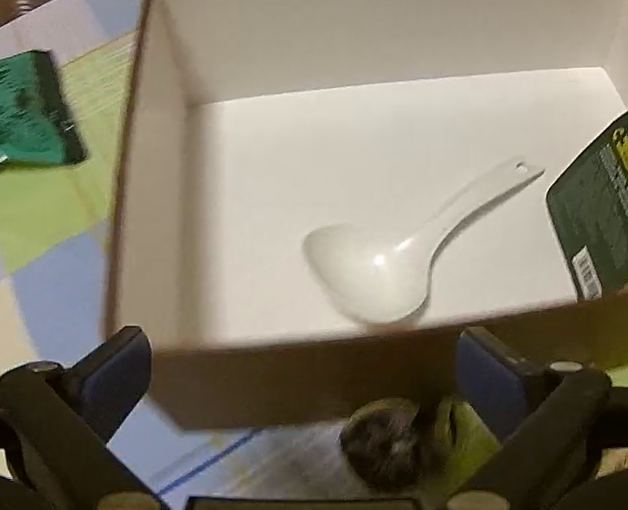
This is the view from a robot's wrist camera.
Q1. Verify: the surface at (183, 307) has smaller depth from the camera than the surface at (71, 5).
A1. yes

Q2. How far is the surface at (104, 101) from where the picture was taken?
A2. 42.4 cm

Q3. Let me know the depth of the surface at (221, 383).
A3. 22.5 cm

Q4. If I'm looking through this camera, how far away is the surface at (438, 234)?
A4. 34.5 cm

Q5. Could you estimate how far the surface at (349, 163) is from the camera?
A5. 37.8 cm

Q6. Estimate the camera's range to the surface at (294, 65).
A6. 38.9 cm

